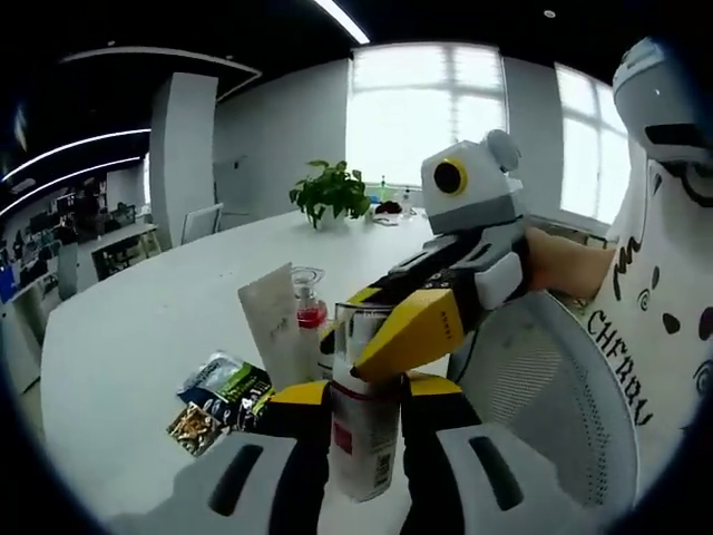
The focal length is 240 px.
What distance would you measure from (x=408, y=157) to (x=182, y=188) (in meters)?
2.609

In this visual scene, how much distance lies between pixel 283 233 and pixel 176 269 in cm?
53.1

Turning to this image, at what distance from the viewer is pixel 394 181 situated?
2.398 metres

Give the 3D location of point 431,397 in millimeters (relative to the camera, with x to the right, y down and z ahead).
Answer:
(27, 51, 80)

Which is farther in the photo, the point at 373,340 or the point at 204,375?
the point at 204,375

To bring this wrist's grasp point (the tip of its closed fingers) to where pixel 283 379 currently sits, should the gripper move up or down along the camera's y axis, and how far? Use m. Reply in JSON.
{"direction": "down", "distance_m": 0.055}

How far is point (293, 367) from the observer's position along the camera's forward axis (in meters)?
0.200

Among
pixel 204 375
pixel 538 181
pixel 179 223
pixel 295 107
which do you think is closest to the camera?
pixel 204 375

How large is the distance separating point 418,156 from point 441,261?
244.2 centimetres

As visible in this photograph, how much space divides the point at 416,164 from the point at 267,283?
2.444 meters

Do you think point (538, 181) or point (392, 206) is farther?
point (538, 181)

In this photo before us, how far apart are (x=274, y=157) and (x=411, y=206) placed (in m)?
2.005

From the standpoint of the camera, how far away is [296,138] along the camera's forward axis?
2.524m

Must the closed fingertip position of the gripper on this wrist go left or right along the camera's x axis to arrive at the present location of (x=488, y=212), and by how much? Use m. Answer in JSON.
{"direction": "right", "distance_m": 0.086}

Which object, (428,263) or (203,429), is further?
(203,429)

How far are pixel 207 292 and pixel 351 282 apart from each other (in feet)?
1.244

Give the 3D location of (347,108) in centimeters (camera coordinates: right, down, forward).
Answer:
(-17.1, -178.7, 224.0)

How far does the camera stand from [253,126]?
103.46 inches

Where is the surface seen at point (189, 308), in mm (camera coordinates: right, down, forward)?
(-399, 96, 434)

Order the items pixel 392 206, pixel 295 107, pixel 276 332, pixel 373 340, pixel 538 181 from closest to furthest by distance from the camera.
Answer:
pixel 373 340 < pixel 276 332 < pixel 392 206 < pixel 538 181 < pixel 295 107

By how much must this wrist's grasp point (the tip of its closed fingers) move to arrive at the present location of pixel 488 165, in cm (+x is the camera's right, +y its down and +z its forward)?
(8.6, -11.7, 0.4)

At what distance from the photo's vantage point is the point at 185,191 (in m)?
2.106

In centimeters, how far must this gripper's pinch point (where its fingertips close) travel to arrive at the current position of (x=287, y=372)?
10.8

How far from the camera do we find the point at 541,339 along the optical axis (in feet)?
0.653

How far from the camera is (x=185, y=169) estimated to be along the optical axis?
2.019 m

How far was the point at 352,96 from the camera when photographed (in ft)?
7.176

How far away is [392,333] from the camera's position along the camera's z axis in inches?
3.34
